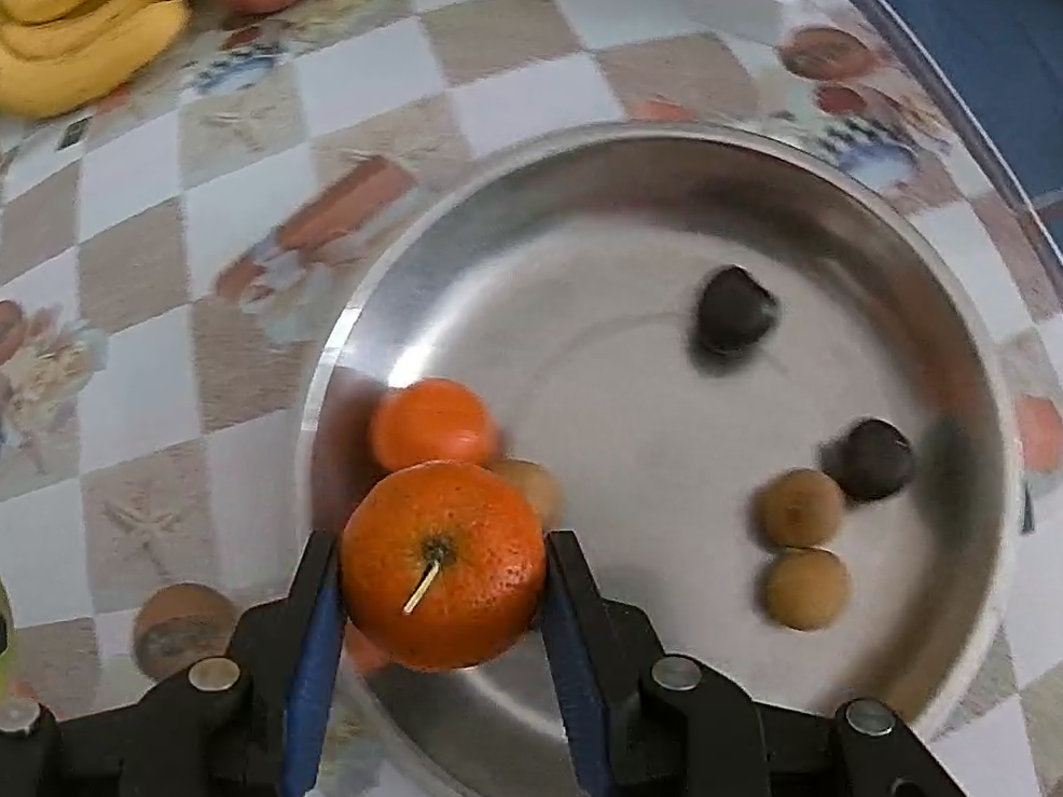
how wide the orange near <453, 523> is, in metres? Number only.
0.035
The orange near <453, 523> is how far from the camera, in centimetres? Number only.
10.7
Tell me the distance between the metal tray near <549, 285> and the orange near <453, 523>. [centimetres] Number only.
14.5
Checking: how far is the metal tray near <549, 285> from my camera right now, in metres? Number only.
0.235
